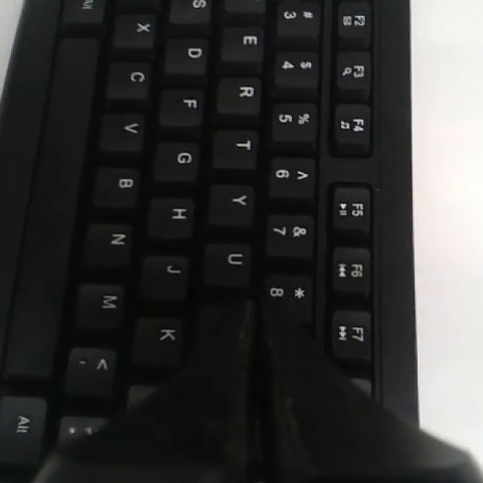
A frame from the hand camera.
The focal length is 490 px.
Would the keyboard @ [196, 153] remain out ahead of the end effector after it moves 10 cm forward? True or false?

false

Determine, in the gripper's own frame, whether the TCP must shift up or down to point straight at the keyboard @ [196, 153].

up

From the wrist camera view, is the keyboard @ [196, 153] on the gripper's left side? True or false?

true

